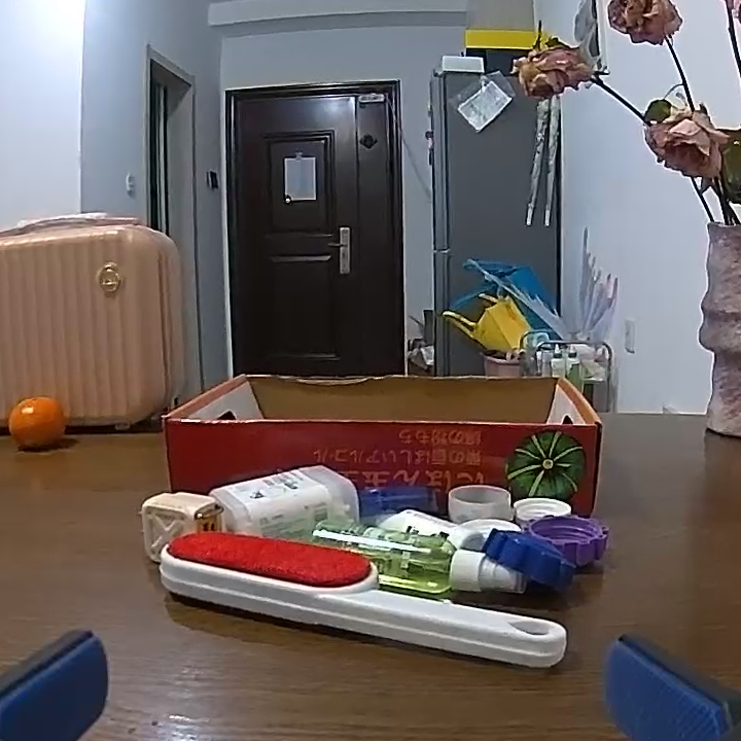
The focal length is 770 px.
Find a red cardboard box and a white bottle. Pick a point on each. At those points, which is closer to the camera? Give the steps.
Red cardboard box: pixel (358, 443), depth: about 55.9 cm
White bottle: pixel (286, 499), depth: about 48.4 cm
Depths: 48.4 < 55.9
Answer: white bottle
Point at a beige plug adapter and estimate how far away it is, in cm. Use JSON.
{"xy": [178, 522], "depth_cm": 47.0}
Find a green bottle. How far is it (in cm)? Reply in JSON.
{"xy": [410, 556], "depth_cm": 43.1}
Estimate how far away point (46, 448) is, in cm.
79.8
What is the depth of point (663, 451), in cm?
74.0
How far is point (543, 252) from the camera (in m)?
3.23
